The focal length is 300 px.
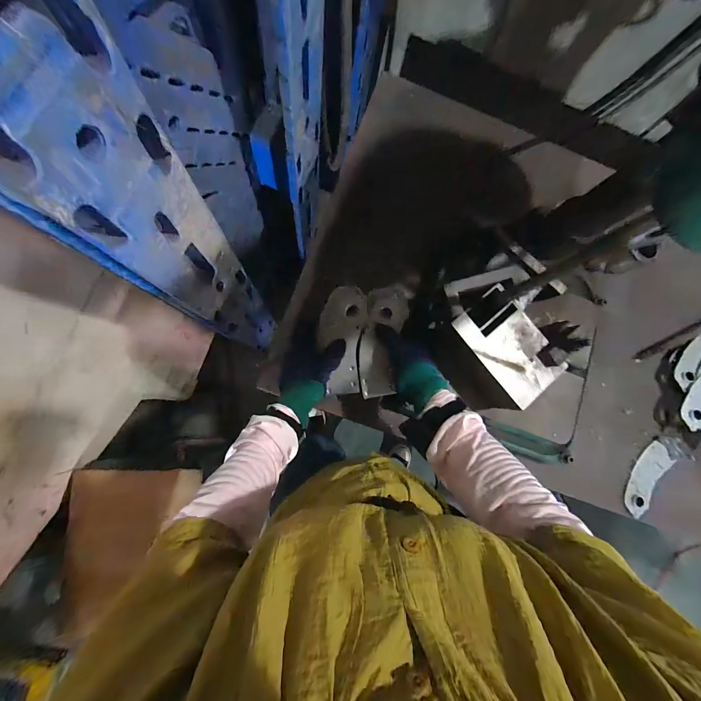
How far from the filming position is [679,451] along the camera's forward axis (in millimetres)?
653

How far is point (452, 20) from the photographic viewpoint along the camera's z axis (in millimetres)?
948

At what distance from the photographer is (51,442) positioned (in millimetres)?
565

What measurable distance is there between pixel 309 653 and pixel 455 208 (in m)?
0.69

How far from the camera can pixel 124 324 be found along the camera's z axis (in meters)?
0.66

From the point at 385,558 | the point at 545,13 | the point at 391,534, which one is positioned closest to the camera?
the point at 385,558

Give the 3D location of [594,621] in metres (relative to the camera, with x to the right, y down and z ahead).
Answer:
(0.163, 0.180, 0.201)

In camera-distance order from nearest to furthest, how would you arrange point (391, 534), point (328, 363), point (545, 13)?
1. point (391, 534)
2. point (328, 363)
3. point (545, 13)

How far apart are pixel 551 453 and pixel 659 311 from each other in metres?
0.41

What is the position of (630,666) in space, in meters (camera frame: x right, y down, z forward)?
(0.163, 0.183, 0.175)

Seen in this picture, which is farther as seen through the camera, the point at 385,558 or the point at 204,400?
the point at 204,400

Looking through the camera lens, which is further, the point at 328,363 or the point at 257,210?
the point at 257,210

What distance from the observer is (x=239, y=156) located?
2.312ft

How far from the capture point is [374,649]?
0.17 metres

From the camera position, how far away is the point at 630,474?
25.82 inches

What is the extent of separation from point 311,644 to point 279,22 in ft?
2.32

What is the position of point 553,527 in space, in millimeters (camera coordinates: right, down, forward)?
(200, 174, 298)

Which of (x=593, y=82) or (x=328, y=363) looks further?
(x=593, y=82)

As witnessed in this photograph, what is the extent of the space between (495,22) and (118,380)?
1465 millimetres

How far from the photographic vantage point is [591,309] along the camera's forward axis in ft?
2.02

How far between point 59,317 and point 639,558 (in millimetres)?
2233

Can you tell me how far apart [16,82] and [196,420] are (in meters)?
1.18

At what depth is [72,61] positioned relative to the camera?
0.22m
